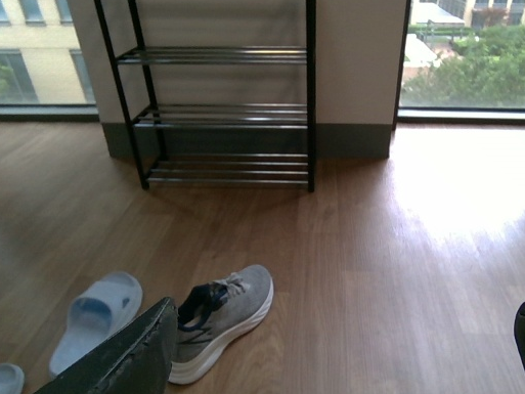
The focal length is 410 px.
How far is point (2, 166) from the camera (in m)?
1.265
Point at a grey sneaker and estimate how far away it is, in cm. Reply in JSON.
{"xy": [221, 310], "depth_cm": 65.0}
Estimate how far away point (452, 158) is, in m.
1.355
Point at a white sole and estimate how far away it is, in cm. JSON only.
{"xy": [184, 374], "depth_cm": 61.1}
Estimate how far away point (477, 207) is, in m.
1.084
